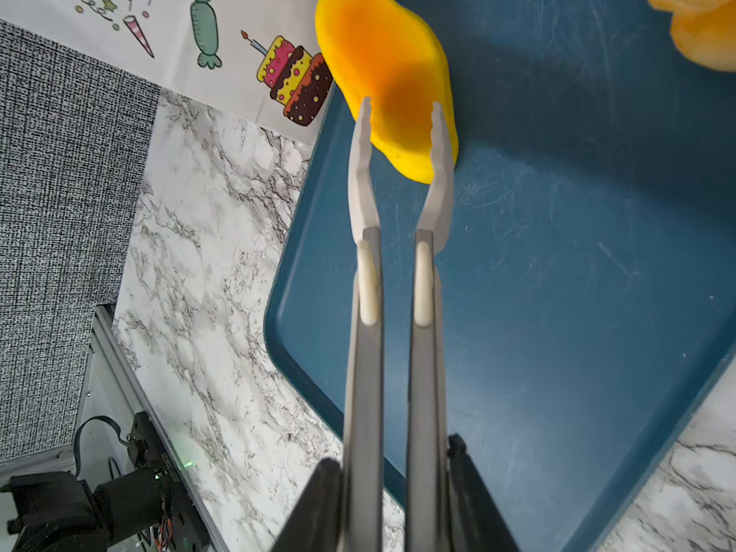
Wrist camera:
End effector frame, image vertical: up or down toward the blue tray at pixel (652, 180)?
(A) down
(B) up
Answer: B
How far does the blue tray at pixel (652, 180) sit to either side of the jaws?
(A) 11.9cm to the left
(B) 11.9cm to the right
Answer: B
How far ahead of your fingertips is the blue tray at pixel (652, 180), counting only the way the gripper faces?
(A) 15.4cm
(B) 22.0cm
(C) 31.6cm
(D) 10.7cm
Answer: D
